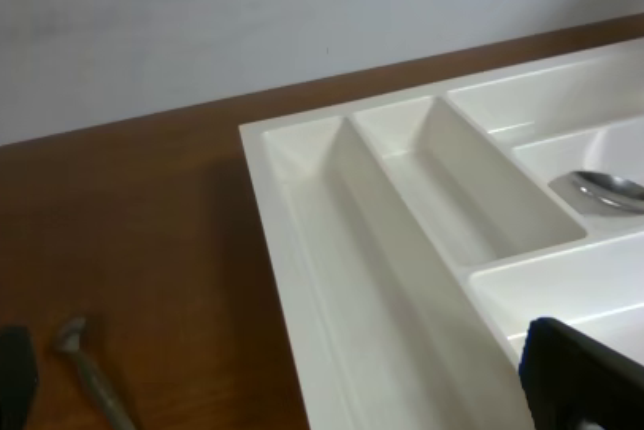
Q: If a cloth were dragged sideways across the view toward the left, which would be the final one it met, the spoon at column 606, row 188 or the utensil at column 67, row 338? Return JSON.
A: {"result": "the utensil"}
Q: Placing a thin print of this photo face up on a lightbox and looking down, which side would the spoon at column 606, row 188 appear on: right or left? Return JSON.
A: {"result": "right"}
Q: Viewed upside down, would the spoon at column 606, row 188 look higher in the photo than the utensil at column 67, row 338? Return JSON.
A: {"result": "no"}
